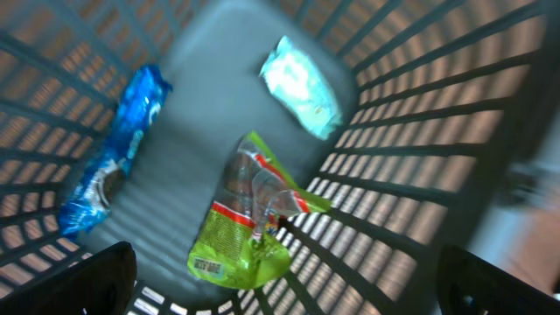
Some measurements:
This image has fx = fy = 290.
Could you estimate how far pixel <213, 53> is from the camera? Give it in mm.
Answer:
340
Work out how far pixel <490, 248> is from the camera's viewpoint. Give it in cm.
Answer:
14.7
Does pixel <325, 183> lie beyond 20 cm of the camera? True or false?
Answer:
true
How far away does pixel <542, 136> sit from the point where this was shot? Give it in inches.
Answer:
6.3
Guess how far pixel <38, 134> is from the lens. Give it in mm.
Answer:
216
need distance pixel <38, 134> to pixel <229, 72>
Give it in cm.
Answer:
19.8
